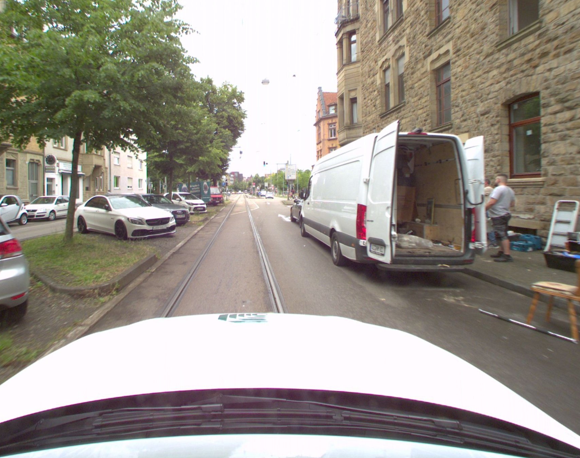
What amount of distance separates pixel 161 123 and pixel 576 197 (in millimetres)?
8886

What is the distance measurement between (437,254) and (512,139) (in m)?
5.42

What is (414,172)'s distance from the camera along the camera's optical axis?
24.9 feet

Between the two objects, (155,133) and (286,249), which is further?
(286,249)

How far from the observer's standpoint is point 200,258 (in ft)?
25.1

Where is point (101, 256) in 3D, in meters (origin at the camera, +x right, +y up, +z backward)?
(-3.90, -0.58, -6.33)

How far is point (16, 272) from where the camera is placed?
315 centimetres

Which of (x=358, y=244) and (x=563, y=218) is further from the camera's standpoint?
(x=563, y=218)

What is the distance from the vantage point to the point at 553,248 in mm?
7983

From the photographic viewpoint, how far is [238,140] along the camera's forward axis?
3665 cm

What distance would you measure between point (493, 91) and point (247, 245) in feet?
25.2

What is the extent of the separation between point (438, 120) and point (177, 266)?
10.3 meters

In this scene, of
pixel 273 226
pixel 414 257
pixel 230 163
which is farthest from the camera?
pixel 230 163

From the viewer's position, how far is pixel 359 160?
19.7 ft

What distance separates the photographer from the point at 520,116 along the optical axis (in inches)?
401

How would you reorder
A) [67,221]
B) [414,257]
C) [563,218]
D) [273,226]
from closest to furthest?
[414,257] → [67,221] → [563,218] → [273,226]

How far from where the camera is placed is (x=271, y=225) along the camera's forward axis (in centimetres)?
1478

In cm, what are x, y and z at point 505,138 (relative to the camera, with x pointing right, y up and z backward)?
(541, 233, -912)

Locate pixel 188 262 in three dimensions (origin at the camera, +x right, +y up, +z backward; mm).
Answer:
(-2235, -715, -6965)

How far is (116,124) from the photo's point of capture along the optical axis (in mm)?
7042

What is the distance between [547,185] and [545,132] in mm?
1148

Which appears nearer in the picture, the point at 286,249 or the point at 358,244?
the point at 358,244

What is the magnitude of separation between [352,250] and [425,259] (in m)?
1.11
